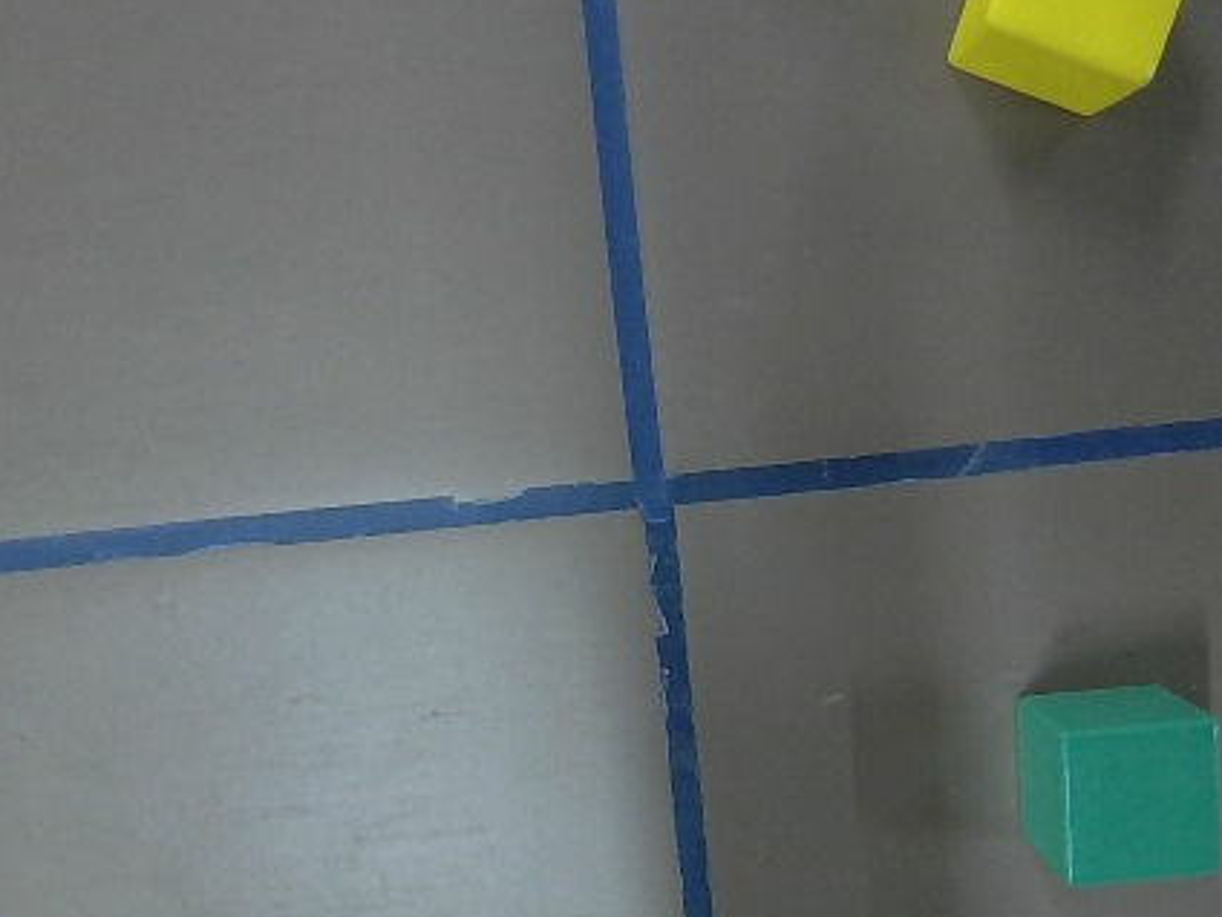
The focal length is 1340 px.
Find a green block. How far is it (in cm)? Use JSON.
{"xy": [1119, 765], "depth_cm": 39.9}
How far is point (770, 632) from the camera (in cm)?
43.5
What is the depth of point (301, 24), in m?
0.390
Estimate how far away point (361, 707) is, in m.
0.430
